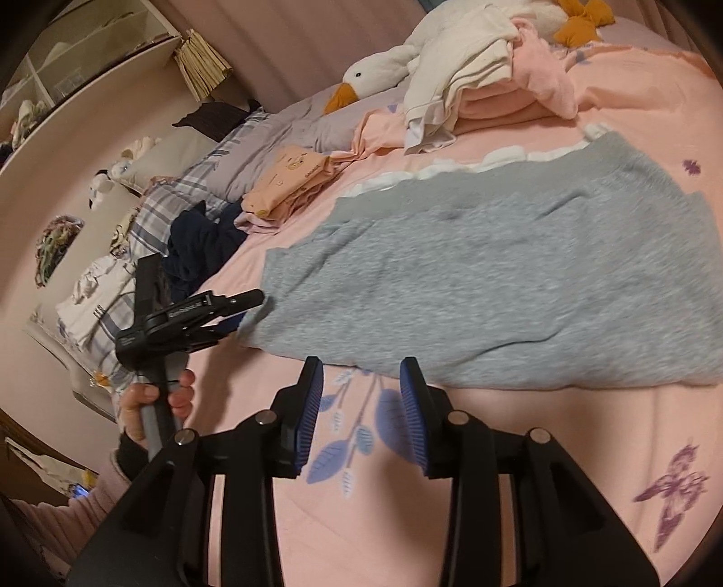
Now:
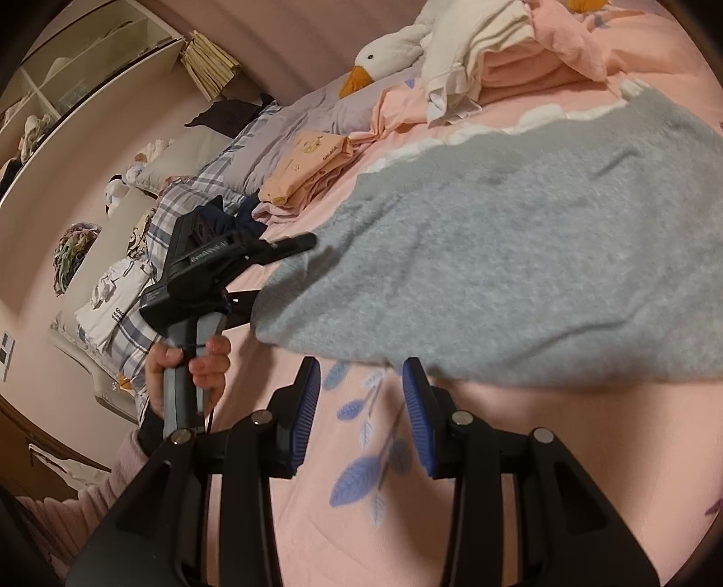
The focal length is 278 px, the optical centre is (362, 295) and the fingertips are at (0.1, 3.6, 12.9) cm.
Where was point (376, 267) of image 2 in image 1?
[348, 287]
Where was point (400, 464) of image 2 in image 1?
[365, 446]
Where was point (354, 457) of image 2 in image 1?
[327, 442]
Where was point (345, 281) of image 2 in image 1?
[322, 297]
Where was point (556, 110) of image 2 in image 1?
[518, 151]
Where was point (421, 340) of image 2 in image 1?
[382, 347]
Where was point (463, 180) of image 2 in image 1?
[426, 213]
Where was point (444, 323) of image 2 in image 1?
[401, 335]
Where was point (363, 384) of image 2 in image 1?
[335, 382]
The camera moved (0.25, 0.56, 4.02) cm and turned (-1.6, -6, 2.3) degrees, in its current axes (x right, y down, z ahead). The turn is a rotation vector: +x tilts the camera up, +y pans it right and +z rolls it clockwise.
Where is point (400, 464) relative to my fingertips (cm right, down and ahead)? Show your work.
In image 1: (365, 446)
Lens distortion: too large to triangulate
Estimated depth ≈ 12.8 cm
Right of the camera ≈ 2.1 cm
Down from the camera ≈ 9.1 cm
Offset = (right, down, depth) - fingertips = (2.1, 9.1, 12.8) - (0.1, 3.6, 12.9) = (2.0, 5.5, -0.1) cm
Between the fingers? no
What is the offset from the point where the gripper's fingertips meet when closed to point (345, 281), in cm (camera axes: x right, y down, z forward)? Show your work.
In image 1: (322, 297)
Lens distortion: small
Without the rotation = (322, 297) rotated by (1.6, 6, -2.3) degrees = (351, 290)
Parallax in y = 290 - 281 = 9 px, too small to triangulate
Estimated depth ≈ 20.9 cm
Right of the camera = (x - centre x) · depth / focal length = (345 - 362) · 20.9 / 278 = -1.3 cm
Down from the camera = (y - centre y) · depth / focal length = (281 - 295) · 20.9 / 278 = -1.1 cm
Offset = (right, down, depth) - fingertips = (-1.3, -1.1, 20.9) - (0.1, 3.6, 12.9) = (-1.4, -4.7, 8.0) cm
Between the fingers? no
